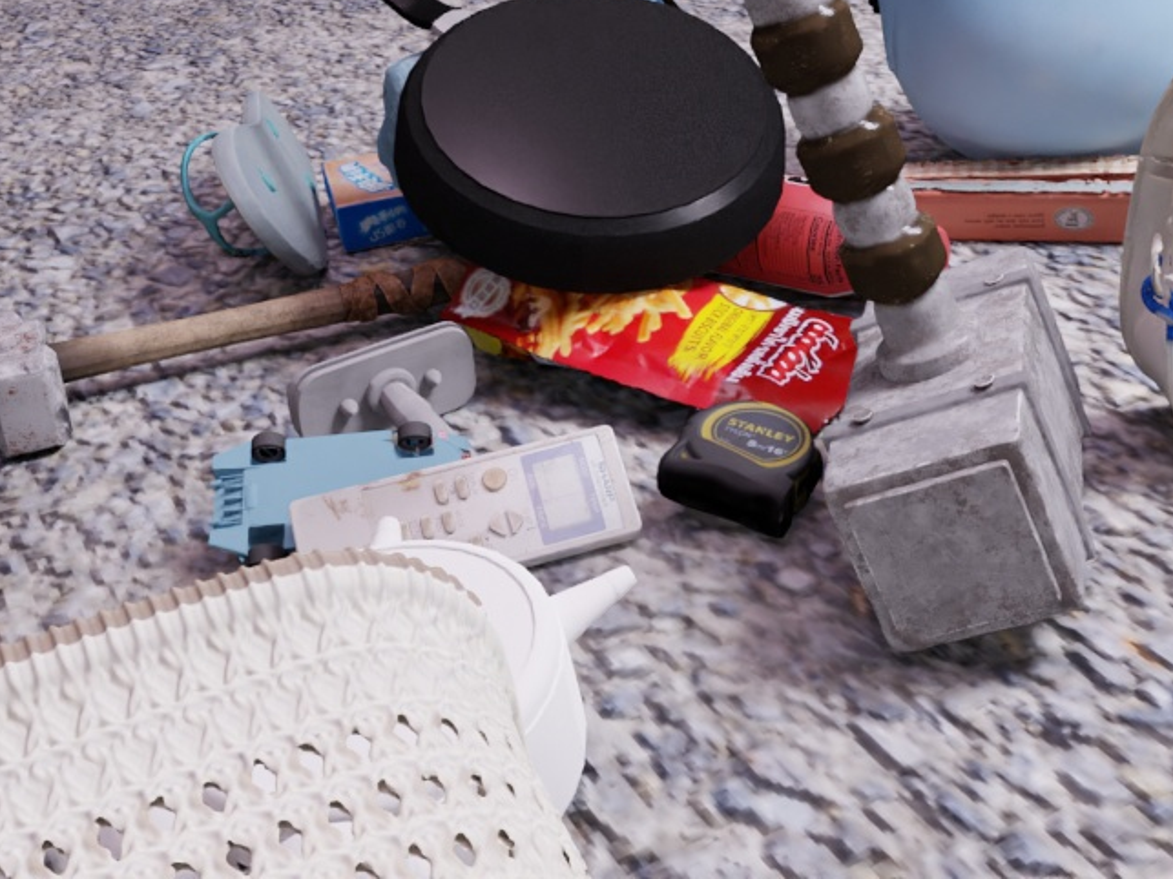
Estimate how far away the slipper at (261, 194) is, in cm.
103.2
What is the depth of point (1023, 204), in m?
0.932
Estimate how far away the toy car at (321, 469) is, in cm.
70.8
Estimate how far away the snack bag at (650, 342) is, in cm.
83.8
